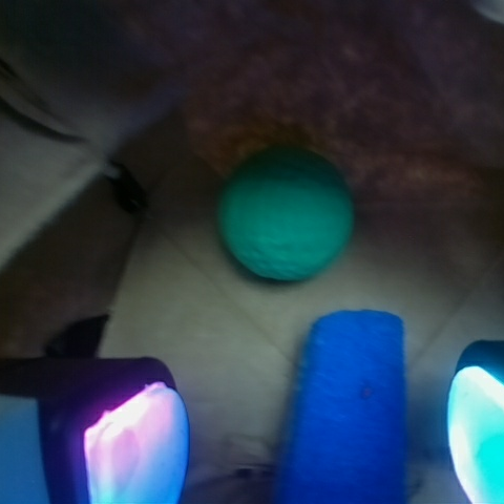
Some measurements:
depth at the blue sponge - 7.7 centimeters
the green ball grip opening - 3.9 centimeters
